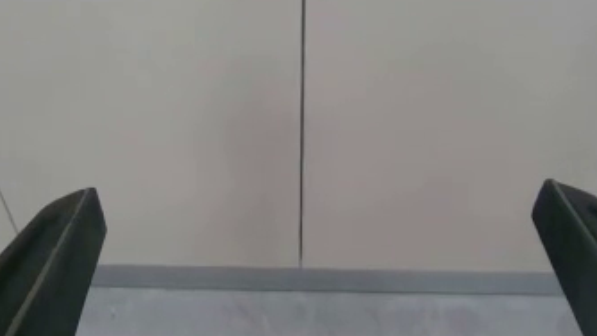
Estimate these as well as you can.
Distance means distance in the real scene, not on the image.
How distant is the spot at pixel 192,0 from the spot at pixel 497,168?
16.9 inches
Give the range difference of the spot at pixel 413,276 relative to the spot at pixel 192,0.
14.2 inches
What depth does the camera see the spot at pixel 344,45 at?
25.8 inches
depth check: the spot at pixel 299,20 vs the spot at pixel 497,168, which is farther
the spot at pixel 497,168
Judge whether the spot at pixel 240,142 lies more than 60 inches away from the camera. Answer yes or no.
no
